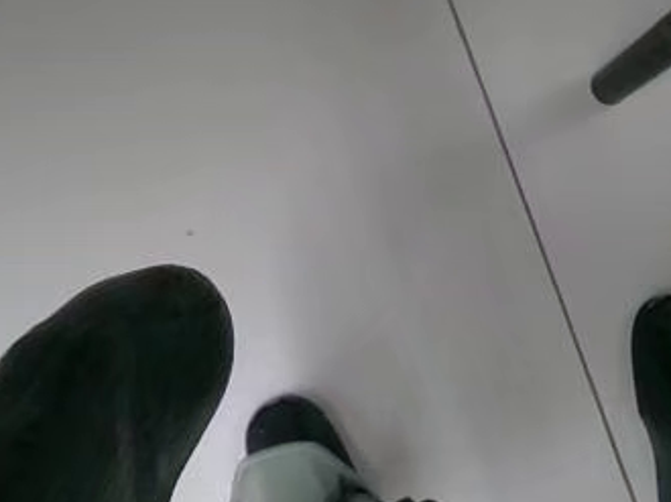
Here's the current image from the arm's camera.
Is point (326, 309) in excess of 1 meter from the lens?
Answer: No.
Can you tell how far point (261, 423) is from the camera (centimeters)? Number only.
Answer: 62.9
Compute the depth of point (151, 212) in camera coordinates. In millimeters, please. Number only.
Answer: 639
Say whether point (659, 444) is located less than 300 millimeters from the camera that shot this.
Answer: No.
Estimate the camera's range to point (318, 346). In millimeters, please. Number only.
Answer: 638
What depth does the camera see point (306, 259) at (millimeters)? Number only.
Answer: 642
